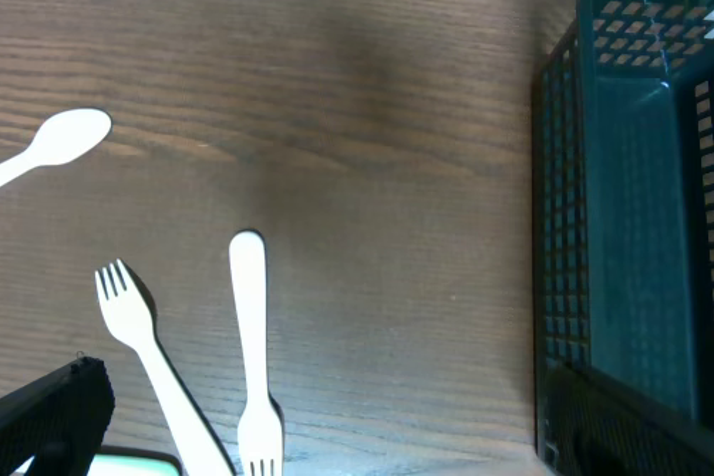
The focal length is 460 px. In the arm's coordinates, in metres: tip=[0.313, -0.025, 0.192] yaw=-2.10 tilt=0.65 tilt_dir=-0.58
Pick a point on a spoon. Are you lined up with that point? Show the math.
Spoon: pixel (73, 130)
Going straight down, the gripper lands at: (308, 336)
Offset right in the image ~ -0.160 m
Offset up in the image ~ 0.135 m
Image right, in the arm's axes = (cos(yaw), sin(yaw)) = (cos(-2.10), sin(-2.10)) = (-0.505, -0.863)
Image up, in the arm's axes = (-sin(yaw), cos(yaw)) = (0.863, -0.505)
Move = offset right * image right + offset up * image up = -0.160 * (-0.505, -0.863) + 0.135 * (0.863, -0.505) = (0.197, 0.070) m
Target = tip + move = (0.313, -0.025) + (0.197, 0.070) = (0.510, 0.045) m
Length of the move = sqrt(0.197**2 + 0.070**2) = 0.209 m
Lined up (within 0.02 m)? 0.209 >= 0.02, so no
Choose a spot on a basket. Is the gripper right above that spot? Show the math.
Basket: pixel (654, 78)
Going straight down, the gripper lands at: (308, 336)
Offset right in the image ~ 0.240 m
Offset up in the image ~ 0.176 m
Image right, in the arm's axes = (cos(yaw), sin(yaw)) = (cos(-2.10), sin(-2.10)) = (-0.505, -0.863)
Image up, in the arm's axes = (-sin(yaw), cos(yaw)) = (0.863, -0.505)
Move = offset right * image right + offset up * image up = 0.240 * (-0.505, -0.863) + 0.176 * (0.863, -0.505) = (0.031, -0.296) m
Target = tip + move = (0.313, -0.025) + (0.031, -0.296) = (0.344, -0.321) m
Length of the move = sqrt(0.031**2 + (-0.296)**2) = 0.298 m
Lined up (within 0.02 m)? 0.298 >= 0.02, so no
